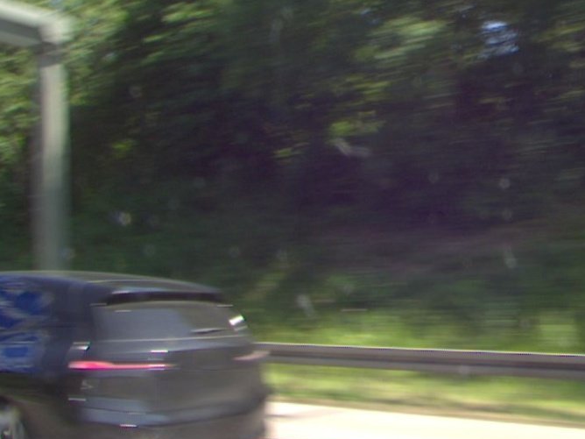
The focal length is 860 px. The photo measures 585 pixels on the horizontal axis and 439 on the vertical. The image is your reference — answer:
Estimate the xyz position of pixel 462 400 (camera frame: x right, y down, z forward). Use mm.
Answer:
(2282, 2330, 11255)

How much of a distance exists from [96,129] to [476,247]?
59.8ft

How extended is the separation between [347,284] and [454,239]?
105 inches

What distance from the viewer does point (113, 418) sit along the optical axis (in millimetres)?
5452

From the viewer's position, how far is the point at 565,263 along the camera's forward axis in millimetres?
16362

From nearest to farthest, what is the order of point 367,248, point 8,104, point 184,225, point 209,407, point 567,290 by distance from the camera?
point 209,407 < point 567,290 < point 367,248 < point 184,225 < point 8,104

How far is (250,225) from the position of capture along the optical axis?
942 inches

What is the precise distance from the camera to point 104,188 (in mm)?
31117

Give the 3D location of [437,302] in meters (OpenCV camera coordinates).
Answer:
(2.91, 1.59, 17.00)

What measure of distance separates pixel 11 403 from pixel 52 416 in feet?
1.62

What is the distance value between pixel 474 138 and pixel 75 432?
15784 mm

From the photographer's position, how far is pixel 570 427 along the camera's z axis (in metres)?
9.51

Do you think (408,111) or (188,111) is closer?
(408,111)

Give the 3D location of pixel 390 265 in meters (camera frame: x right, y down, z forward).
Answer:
(2.30, 1.02, 20.04)

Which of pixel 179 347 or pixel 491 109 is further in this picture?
pixel 491 109

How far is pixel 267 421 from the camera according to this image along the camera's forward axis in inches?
213

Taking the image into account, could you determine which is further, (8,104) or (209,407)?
(8,104)

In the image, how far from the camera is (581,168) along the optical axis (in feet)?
64.9

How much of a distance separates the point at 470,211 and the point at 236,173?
28.5 ft

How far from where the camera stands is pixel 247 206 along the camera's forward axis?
25966mm

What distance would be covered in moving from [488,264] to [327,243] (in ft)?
17.7

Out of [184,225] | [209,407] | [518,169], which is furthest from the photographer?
[184,225]

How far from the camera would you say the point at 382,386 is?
14.7m
